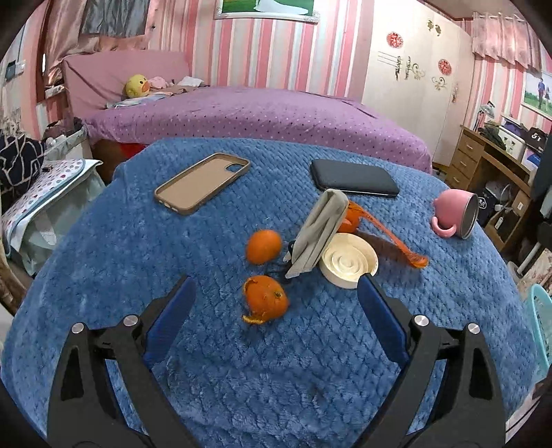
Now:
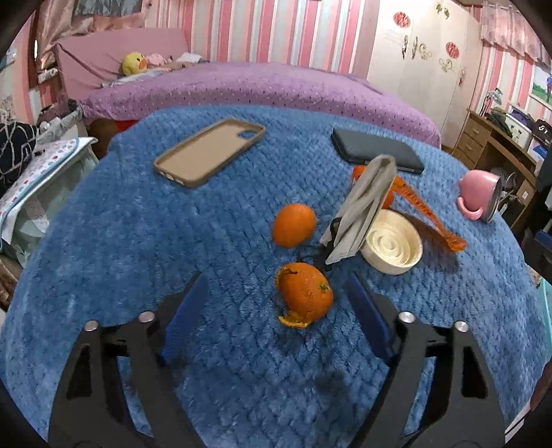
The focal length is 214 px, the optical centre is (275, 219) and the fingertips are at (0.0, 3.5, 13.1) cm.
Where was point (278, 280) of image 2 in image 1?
[245, 289]
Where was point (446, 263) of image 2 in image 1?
[408, 278]
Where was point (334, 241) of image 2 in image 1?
[292, 259]
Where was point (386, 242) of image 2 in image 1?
[345, 261]
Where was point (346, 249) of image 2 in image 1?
[301, 266]
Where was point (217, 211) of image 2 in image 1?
[204, 234]
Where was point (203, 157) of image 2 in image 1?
[195, 188]
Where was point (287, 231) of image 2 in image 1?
[257, 251]
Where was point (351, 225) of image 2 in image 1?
[306, 246]
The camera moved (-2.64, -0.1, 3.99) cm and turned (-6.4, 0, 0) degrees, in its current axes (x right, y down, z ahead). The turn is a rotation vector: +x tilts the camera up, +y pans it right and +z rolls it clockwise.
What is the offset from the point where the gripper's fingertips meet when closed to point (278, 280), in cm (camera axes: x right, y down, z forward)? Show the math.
Match in image 1: (245, 289)
Lens distortion: too large to triangulate
Estimated depth ≈ 12.8 cm
Right of the camera ≈ 0.2 cm
Down from the camera ≈ 3.8 cm
Offset = (right, down, depth) − fingertips = (0.2, 3.8, 12.8) − (0.0, 3.5, 13.1) = (0.2, 0.3, -0.3) cm
Is that point where the fingertips would close? yes
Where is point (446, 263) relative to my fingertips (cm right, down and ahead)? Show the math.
Match in image 1: (408, 278)
Lens distortion: too large to triangulate
Estimated depth ≈ 15.9 cm
Right of the camera ≈ 17.1 cm
Down from the camera ≈ 4.4 cm
Offset = (right, down, depth) − fingertips = (17.1, 4.4, 15.9) − (0.0, 3.5, 13.1) = (17.1, 0.9, 2.8) cm
Is that point where the fingertips would close? no
